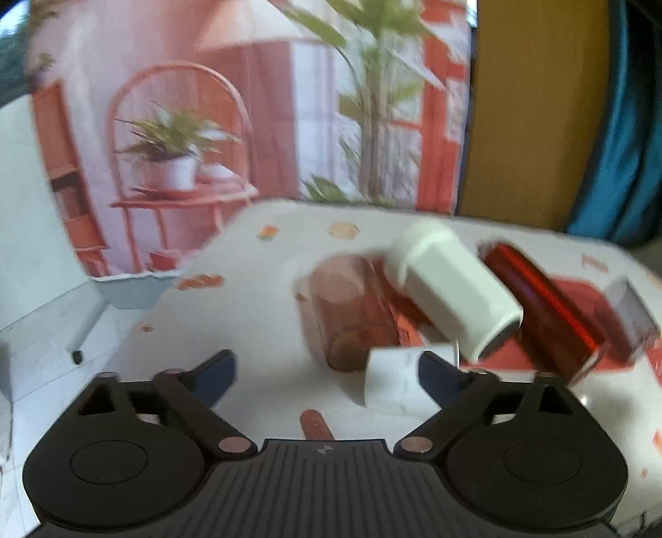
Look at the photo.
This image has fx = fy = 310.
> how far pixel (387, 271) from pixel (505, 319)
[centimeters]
around 13.5 cm
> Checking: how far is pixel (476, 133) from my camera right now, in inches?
around 23.2 in
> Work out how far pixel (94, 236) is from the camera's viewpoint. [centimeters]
around 81.6 cm
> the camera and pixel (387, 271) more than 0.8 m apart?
no
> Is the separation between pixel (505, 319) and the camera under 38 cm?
yes
